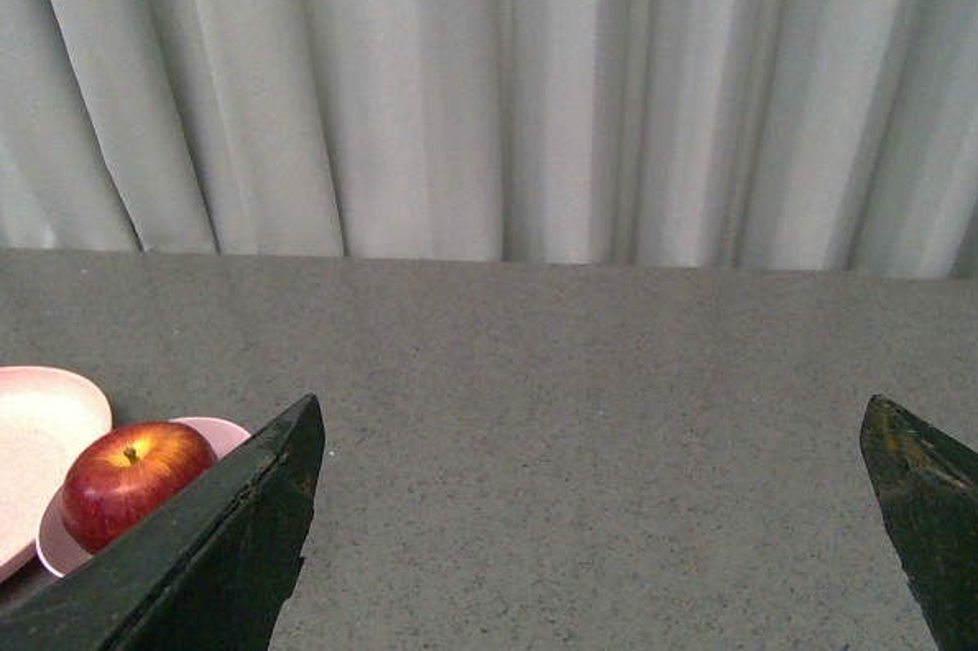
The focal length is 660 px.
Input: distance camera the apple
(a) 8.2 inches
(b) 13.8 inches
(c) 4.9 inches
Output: (b)
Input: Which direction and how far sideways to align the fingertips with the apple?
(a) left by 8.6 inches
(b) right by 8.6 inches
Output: (a)
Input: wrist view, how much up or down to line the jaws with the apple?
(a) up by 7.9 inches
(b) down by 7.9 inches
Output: (b)
